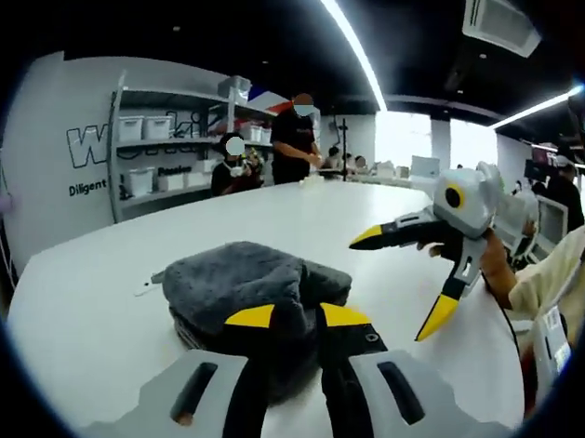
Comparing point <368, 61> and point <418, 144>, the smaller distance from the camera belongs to point <368, 61>.
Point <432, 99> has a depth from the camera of 11 ft.
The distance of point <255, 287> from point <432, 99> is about 19 ft.
